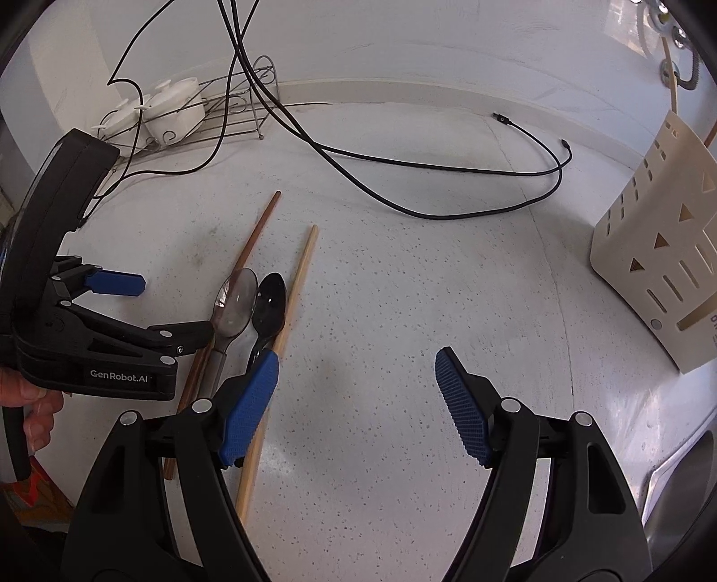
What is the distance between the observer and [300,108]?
0.330 metres

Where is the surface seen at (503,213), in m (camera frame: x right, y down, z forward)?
(0.135, -0.064, 0.220)

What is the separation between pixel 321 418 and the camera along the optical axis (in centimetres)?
14.7

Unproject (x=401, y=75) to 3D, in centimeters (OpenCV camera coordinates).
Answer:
(6.2, -28.4, 29.6)

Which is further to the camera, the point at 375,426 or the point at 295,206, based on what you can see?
the point at 295,206

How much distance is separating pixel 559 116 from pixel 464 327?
401 mm

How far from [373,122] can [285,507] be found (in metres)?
0.380

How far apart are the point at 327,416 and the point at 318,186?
0.192 m

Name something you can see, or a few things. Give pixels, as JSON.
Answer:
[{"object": "cream slotted holder", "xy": [649, 250]}]

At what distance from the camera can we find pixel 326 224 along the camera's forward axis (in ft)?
0.714

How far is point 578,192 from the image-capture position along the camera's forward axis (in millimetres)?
241

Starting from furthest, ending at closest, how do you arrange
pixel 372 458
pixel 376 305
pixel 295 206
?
pixel 295 206 → pixel 376 305 → pixel 372 458

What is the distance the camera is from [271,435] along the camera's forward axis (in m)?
0.141

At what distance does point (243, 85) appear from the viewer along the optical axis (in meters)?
0.305

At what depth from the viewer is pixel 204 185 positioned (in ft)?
0.836

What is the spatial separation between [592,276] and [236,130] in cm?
44.9

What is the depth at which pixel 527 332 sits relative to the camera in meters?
0.166

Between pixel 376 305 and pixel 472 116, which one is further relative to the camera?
pixel 472 116
